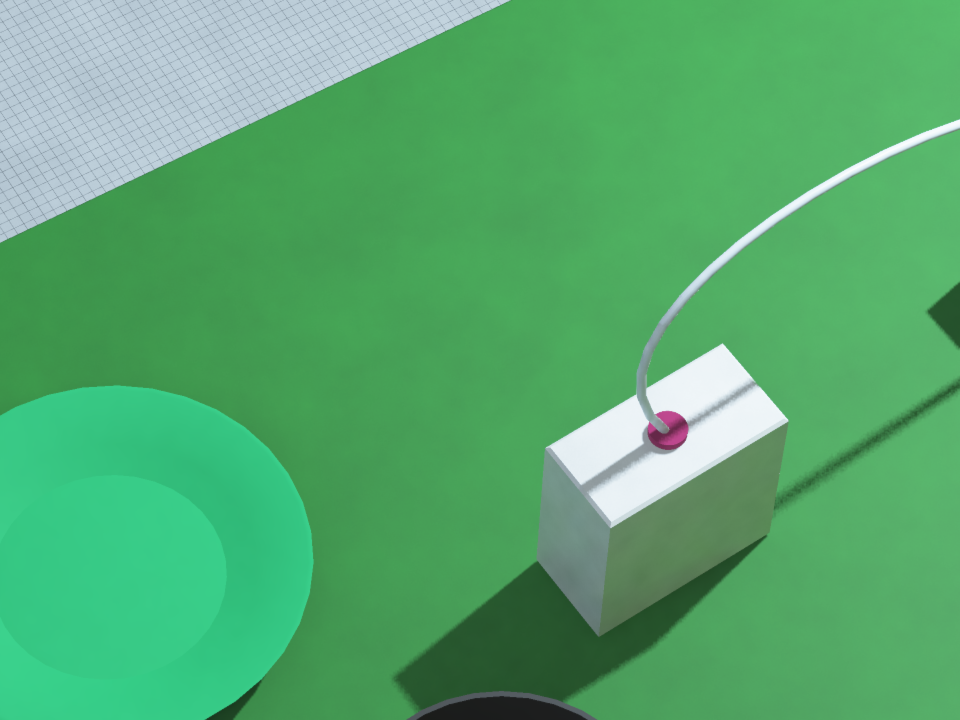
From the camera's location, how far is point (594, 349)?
2.405m

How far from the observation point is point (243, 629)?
228.7 centimetres

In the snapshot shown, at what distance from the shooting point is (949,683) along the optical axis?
229.3cm

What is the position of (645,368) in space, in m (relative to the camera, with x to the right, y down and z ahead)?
(0.087, 0.004, 2.161)

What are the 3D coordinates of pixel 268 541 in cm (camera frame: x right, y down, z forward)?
(-11.9, 10.2, 231.5)

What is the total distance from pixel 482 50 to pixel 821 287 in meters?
0.264

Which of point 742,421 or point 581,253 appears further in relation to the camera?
point 581,253

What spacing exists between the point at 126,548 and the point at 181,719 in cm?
12.3

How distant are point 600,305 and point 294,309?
18.0 cm

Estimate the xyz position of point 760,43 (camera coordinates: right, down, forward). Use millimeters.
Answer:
(173, -195, 2527)

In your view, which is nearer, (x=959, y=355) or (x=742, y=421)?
(x=742, y=421)

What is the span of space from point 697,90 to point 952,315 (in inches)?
8.57

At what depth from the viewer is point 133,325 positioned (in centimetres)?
240.5

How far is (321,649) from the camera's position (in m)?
2.294

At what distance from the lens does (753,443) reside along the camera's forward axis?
2.230 metres

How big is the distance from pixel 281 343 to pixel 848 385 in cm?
33.2

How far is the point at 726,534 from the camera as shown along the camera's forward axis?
2.302 metres

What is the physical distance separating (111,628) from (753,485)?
367mm

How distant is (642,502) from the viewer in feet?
7.231

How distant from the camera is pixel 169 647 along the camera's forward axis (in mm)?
2287
